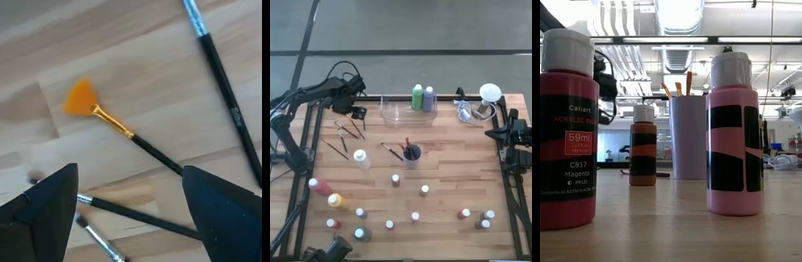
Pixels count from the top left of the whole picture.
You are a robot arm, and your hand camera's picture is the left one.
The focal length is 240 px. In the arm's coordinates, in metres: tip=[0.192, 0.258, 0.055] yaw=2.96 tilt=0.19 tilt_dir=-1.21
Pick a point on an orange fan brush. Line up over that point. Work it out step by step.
Orange fan brush: pixel (129, 134)
Where the gripper would land: (131, 150)
Gap right in the image ≈ -0.002 m
Gap up in the image ≈ 0.012 m
Image right, in the arm's axes = (cos(yaw), sin(yaw)) = (cos(2.96), sin(2.96)) = (-0.984, 0.181)
Image up, in the arm's axes = (-sin(yaw), cos(yaw)) = (-0.181, -0.984)
Move = gap right · image right + gap up · image up = -0.002 · (-0.984, 0.181) + 0.012 · (-0.181, -0.984) = (0.000, -0.012) m
Target = tip + move = (0.192, 0.258) + (0.000, -0.012) = (0.192, 0.246) m
Length of the move = √(0.000² + (-0.012)²) = 0.012 m
Lined up before moving (within 0.02 m)? 0.012 < 0.02, so yes
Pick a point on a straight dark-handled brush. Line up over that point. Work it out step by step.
Straight dark-handled brush: pixel (227, 95)
Where the gripper would land: (131, 150)
Gap right in the image ≈ 0.054 m
Gap up in the image ≈ 0.035 m
Image right, in the arm's axes = (cos(yaw), sin(yaw)) = (cos(2.96), sin(2.96)) = (-0.984, 0.181)
Image up, in the arm's axes = (-sin(yaw), cos(yaw)) = (-0.181, -0.984)
Move = gap right · image right + gap up · image up = 0.054 · (-0.984, 0.181) + 0.035 · (-0.181, -0.984) = (-0.059, -0.025) m
Target = tip + move = (0.192, 0.258) + (-0.059, -0.025) = (0.133, 0.233) m
Length of the move = √((-0.059)² + (-0.025)²) = 0.064 m
Lined up before moving (within 0.02 m)? 0.064 ≥ 0.02, so no
